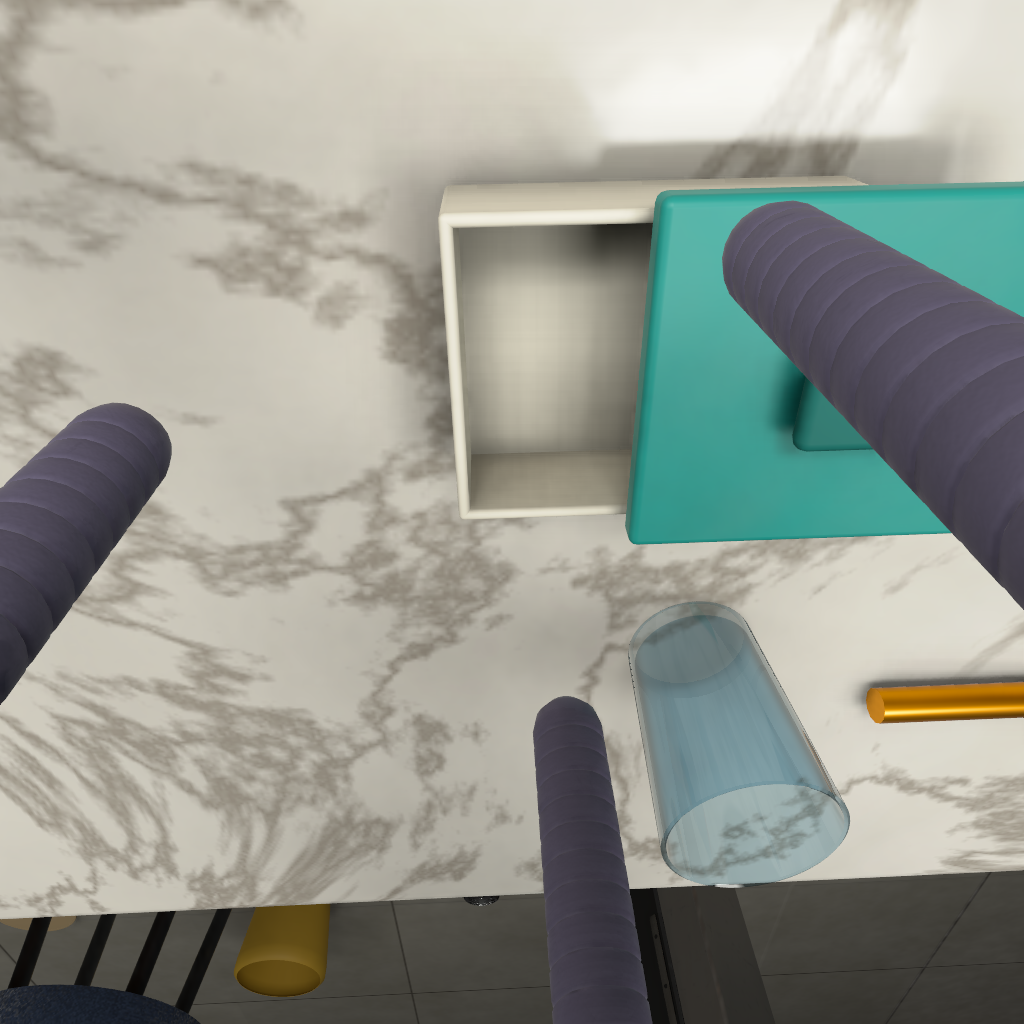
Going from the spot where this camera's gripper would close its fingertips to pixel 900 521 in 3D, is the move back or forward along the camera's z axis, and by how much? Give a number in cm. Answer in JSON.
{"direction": "forward", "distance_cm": 9.4}

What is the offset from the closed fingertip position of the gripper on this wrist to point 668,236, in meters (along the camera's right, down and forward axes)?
(0.045, -0.067, 0.039)

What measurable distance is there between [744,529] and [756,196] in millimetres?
104

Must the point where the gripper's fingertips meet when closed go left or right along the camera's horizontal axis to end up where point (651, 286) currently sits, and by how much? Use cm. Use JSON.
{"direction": "right", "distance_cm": 4.3}

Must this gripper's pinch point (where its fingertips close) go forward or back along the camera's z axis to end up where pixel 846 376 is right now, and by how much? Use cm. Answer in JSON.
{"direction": "back", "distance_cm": 6.9}

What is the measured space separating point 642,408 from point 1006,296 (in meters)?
0.102

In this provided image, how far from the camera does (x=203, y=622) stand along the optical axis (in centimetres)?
32.3

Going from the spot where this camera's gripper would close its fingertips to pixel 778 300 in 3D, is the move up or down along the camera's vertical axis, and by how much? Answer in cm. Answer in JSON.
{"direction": "up", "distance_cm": 2.3}

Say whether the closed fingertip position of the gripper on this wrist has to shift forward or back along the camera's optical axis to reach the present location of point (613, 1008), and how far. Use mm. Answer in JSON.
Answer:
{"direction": "back", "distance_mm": 26}

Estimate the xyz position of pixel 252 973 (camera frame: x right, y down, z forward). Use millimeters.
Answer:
(-784, 1394, 2114)

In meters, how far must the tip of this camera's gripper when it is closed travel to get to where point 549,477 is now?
0.119

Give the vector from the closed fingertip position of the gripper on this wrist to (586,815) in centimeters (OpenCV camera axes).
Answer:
(2.0, 6.6, 0.2)

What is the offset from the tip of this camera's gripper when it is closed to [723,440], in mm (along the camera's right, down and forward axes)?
(70, -18, 73)

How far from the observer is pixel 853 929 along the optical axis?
247.1 centimetres

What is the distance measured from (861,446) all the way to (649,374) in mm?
64

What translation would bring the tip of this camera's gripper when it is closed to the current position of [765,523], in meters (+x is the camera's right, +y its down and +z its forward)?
(0.089, 0.007, 0.092)

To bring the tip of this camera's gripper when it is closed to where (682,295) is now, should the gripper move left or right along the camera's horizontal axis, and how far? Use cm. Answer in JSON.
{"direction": "right", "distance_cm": 5.1}

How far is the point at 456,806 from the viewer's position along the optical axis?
41.2cm

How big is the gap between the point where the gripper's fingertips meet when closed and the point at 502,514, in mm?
100

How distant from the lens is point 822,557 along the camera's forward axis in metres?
0.316
